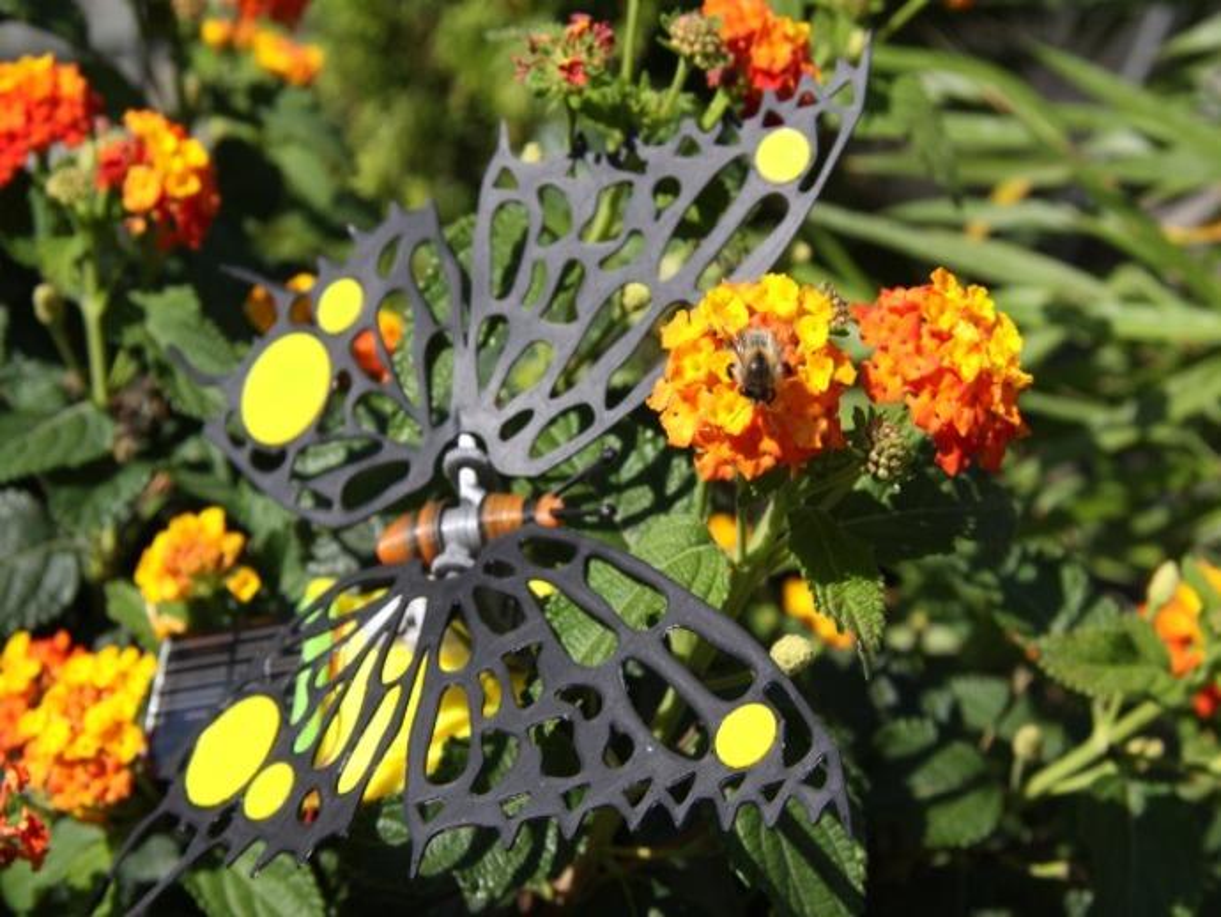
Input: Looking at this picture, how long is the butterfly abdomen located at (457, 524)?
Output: 3.9 centimeters.
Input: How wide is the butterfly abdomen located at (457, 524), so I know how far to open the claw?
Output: 0.9 centimeters.
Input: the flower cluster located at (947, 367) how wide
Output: 3.7 centimeters.
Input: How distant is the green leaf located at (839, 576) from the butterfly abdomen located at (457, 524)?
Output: 7.9 centimeters.
